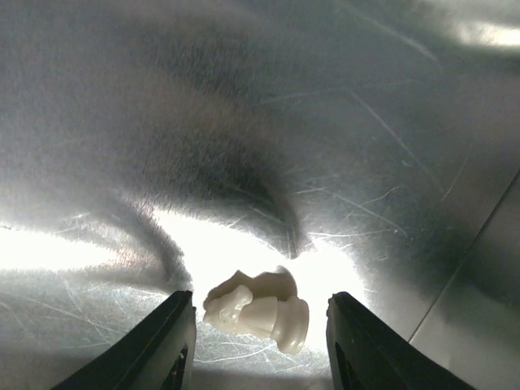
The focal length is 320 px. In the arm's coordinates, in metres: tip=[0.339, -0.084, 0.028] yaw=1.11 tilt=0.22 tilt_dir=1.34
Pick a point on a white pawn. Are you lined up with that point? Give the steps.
White pawn: at (266, 317)
Going straight down, the gripper lands at: (260, 309)
Gap right in the image ≈ 0.001 m
Gap up in the image ≈ -0.003 m
Image right, in the arm's axes = (cos(yaw), sin(yaw)) = (cos(1.11), sin(1.11)) = (0.445, 0.896)
Image up, in the arm's axes = (-sin(yaw), cos(yaw)) = (-0.896, 0.445)
Move = gap right × image right + gap up × image up = 0.001 × (0.445, 0.896) + (-0.003) × (-0.896, 0.445) = (0.003, 0.000) m
New position = tip + move = (0.339, -0.084) + (0.003, 0.000) = (0.342, -0.084) m
Length of the move = √(0.003² + 0.000²) = 0.003 m
Lined up (within 0.02 m)? 0.003 < 0.02, so yes
